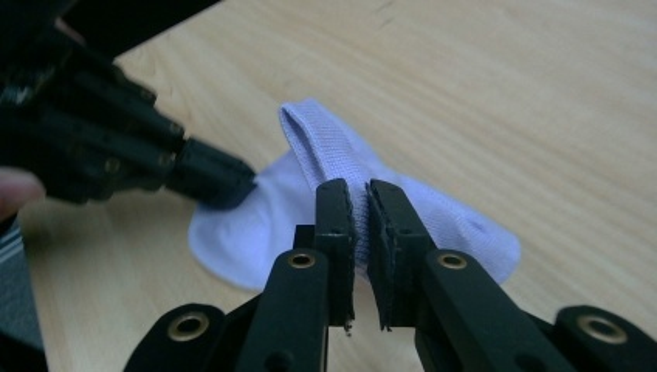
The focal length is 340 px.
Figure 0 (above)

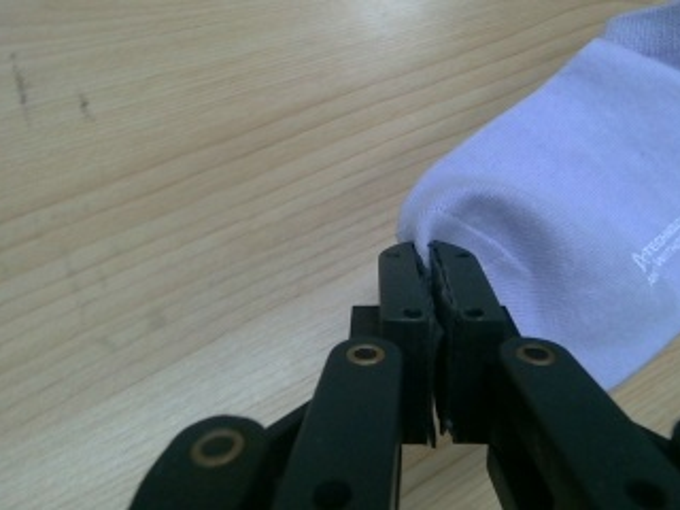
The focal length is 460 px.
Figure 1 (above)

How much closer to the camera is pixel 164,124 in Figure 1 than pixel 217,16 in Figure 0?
138 millimetres.
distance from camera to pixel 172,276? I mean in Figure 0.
About 173 millimetres.
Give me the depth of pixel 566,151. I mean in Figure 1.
About 152 millimetres.
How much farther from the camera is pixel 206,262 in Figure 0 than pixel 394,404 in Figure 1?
112 millimetres.
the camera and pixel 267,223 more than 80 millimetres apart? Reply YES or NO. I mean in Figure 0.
YES.
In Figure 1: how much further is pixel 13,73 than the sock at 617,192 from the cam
About 56 millimetres.
